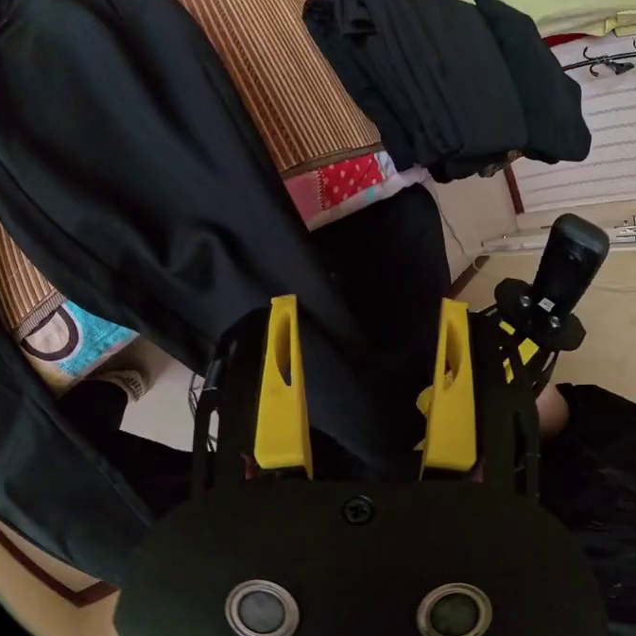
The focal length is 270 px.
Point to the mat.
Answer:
(263, 20)

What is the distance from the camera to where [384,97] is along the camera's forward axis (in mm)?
291

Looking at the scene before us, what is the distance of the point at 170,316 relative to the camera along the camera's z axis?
26.3 cm

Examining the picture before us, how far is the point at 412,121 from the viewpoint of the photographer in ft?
0.933

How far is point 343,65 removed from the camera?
0.901 ft

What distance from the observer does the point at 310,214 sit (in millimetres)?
312

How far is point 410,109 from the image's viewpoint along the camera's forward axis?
0.271m
